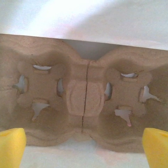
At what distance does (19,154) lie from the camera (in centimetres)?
8.6

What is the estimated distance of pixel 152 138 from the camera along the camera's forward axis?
0.08 m

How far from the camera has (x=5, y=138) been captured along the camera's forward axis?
0.239 ft

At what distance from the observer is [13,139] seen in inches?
3.09

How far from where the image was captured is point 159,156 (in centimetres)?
7.5

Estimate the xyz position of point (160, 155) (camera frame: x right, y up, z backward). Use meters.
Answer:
(0.041, -0.039, -0.074)

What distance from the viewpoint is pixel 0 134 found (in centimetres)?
7.8

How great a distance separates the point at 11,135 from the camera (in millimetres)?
78

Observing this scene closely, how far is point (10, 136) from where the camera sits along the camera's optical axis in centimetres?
7.6

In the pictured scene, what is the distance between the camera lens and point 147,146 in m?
0.09

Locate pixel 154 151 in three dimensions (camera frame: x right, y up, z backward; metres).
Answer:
(0.041, -0.039, -0.080)
